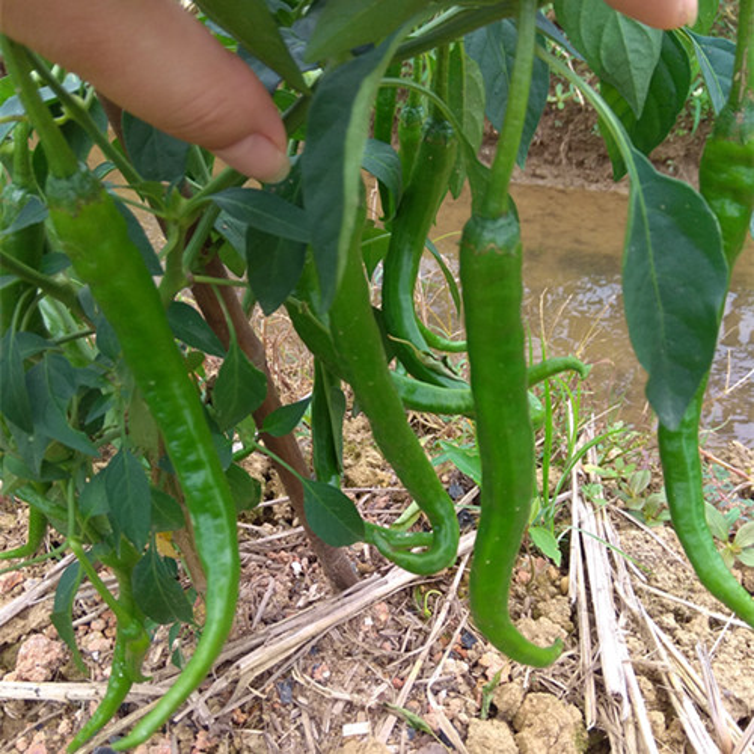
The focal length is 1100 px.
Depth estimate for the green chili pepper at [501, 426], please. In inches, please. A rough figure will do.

15 inches

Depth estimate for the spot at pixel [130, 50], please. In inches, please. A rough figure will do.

14 inches

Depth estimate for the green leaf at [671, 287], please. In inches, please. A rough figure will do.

13 inches

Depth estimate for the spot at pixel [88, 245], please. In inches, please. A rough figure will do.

15 inches

